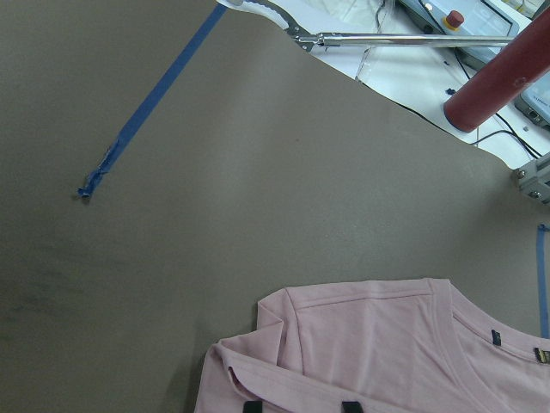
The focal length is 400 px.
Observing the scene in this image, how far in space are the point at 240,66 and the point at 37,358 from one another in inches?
11.09

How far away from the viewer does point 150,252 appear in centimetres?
26.4

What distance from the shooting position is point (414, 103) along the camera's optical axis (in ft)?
2.03

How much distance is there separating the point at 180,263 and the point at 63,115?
13.7 cm

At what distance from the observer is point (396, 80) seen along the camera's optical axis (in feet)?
2.06

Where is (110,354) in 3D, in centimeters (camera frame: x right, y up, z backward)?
(-9.5, -8.3, -22.9)

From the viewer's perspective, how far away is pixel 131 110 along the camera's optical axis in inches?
12.13

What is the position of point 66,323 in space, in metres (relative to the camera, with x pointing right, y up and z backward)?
(-0.120, -0.065, -0.228)

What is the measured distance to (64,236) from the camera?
0.818 ft

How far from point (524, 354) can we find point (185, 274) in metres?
0.29

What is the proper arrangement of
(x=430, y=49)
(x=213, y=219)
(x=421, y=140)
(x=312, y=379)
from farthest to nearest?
(x=430, y=49) → (x=421, y=140) → (x=213, y=219) → (x=312, y=379)

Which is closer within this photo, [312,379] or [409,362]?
[312,379]

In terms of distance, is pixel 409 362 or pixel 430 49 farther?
pixel 430 49

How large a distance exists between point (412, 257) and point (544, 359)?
146mm

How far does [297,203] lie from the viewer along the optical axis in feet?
1.07

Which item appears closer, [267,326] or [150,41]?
[267,326]

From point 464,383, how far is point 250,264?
188 mm

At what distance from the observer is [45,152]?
0.883 ft

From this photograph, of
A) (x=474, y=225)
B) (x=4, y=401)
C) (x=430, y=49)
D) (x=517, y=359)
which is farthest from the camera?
(x=430, y=49)

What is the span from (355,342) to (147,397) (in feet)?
0.47

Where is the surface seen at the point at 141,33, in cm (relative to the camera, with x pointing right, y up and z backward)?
(-11.6, 15.2, -34.7)

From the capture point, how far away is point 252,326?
10.51 inches

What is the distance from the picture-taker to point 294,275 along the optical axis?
29.5cm
